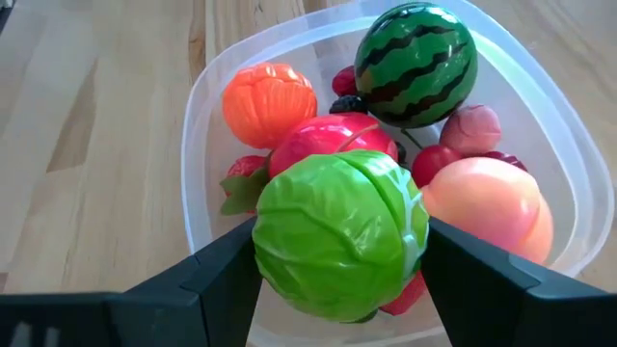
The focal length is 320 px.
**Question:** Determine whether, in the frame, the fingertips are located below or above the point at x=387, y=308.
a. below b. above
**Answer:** b

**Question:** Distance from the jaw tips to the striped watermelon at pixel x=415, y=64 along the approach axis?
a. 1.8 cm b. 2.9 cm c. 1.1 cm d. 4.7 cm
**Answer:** d

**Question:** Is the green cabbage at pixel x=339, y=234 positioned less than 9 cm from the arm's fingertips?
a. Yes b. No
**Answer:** a

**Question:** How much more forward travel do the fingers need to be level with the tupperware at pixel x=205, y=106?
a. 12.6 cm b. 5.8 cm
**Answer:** a

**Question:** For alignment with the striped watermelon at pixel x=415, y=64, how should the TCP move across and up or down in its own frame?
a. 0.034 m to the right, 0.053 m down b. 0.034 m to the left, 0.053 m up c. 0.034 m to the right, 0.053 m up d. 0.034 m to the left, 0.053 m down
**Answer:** c

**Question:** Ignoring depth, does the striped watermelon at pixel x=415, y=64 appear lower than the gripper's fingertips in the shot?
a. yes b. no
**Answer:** b

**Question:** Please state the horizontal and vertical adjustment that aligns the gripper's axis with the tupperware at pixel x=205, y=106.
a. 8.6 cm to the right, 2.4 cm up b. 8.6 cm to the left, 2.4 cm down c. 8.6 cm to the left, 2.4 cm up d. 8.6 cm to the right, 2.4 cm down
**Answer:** c

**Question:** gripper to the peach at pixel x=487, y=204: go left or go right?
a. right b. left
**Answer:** a

